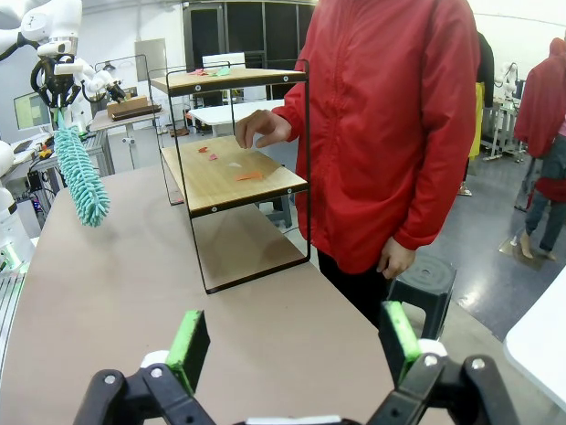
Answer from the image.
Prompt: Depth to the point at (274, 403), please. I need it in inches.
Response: 14.1 inches

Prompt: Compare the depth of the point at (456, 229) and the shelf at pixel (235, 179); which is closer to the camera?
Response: the shelf at pixel (235, 179)

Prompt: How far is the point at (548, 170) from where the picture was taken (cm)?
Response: 153.2 centimetres

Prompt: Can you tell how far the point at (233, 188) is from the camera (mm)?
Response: 538 millimetres

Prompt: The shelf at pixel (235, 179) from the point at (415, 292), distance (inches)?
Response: 35.7 inches

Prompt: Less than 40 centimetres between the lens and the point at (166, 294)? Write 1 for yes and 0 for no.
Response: 0

